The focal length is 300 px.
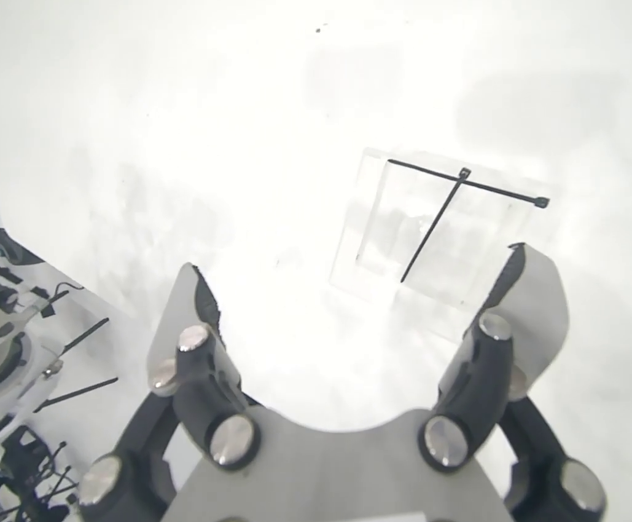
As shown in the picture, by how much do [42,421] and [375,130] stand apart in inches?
192.35

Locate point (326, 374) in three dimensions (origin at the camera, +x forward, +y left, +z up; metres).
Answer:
(0.268, -0.015, -0.107)

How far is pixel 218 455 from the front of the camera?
2.18 inches

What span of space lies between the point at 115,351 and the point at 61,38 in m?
2.18

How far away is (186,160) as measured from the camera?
283mm

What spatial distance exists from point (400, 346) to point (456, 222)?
109 millimetres

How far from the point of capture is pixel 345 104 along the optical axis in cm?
18.9

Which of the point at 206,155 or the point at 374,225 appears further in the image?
the point at 206,155

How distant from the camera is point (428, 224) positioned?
18.4cm

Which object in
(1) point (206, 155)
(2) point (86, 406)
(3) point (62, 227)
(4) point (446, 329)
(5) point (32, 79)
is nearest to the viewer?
(4) point (446, 329)

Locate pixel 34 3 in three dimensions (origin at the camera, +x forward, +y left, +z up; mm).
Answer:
(331, 308, 285)

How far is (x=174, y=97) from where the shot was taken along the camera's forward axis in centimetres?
26.8

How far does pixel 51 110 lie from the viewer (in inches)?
14.71

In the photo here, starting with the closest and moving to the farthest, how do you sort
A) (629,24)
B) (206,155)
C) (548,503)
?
(548,503) < (629,24) < (206,155)

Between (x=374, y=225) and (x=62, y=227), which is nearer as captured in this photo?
(x=374, y=225)

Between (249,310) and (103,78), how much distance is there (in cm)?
28.5

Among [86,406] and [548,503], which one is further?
[86,406]

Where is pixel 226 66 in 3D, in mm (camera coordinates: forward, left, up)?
(229, 70, 159)

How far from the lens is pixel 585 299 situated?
15.0 cm

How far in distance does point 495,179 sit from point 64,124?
47.9cm

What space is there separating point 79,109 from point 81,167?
0.07m

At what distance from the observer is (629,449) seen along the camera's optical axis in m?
0.16

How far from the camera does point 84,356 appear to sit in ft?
7.57
